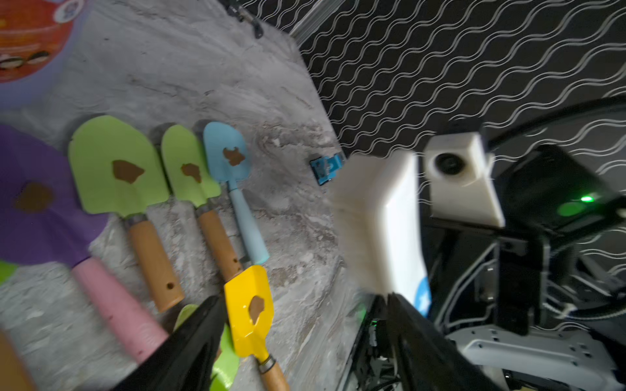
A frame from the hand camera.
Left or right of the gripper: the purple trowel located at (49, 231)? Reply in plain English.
Looks like left.

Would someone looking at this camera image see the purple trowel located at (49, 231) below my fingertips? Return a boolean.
False.

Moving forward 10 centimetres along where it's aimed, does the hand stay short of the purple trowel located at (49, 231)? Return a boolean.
false

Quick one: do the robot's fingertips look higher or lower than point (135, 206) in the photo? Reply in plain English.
The robot's fingertips are lower in the photo.

